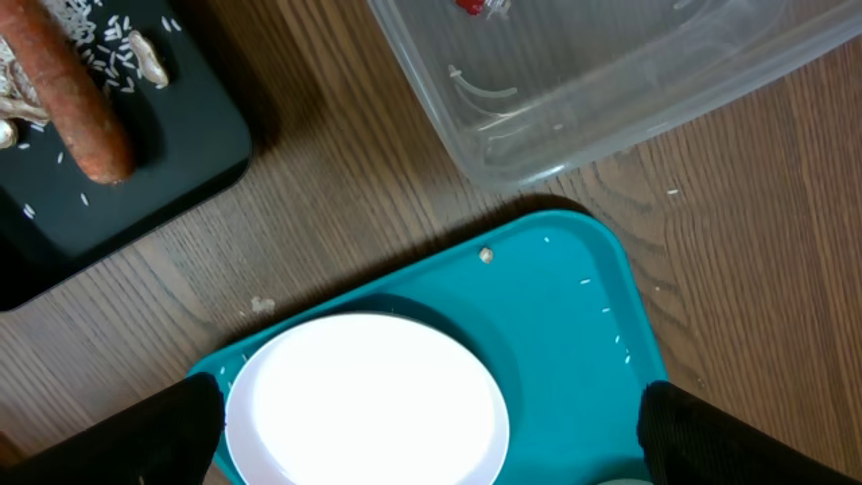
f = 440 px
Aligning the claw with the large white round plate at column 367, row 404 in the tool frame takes 4.5 centimetres to the left and 15.9 centimetres down.
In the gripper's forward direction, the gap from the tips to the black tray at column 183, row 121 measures 17.3 centimetres.
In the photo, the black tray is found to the left of the gripper.
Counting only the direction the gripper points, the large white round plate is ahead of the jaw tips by 15.0 centimetres.
